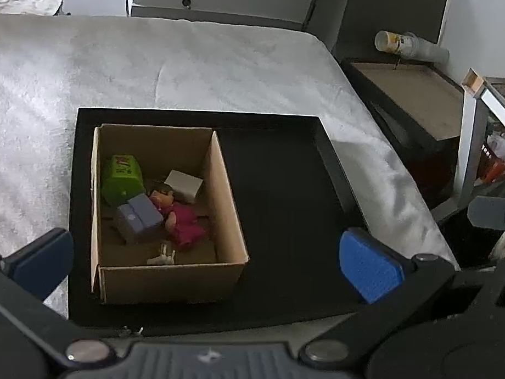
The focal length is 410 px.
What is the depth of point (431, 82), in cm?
107.2
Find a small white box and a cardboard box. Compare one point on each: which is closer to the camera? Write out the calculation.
Small white box: pixel (184, 184), depth ≈ 54.0 cm
Cardboard box: pixel (205, 274), depth ≈ 39.4 cm
Depths: 39.4 < 54.0
Closer to the camera: cardboard box
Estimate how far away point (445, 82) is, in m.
1.105
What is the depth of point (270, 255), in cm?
51.9
